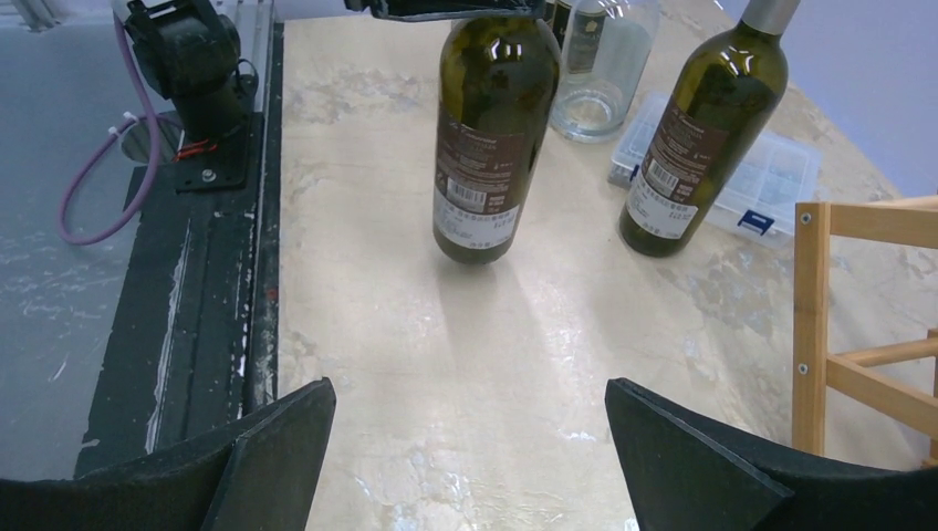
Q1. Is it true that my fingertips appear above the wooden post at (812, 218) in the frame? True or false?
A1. False

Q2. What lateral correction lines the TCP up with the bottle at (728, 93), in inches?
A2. right 7.3

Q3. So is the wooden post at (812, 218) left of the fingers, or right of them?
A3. right

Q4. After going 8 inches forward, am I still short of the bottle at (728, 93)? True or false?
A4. True

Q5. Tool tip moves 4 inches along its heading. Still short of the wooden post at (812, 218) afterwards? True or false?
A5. True

